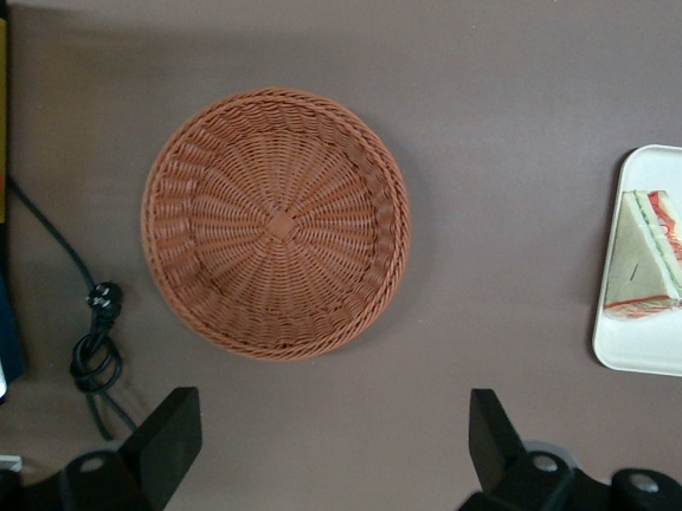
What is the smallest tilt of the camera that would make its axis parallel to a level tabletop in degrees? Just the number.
81
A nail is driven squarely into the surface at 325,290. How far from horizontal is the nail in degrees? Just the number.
83
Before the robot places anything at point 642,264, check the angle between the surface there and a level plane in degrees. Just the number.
86
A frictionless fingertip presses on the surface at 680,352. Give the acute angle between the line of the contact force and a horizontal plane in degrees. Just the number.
88
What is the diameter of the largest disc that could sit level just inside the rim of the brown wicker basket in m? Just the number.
0.27
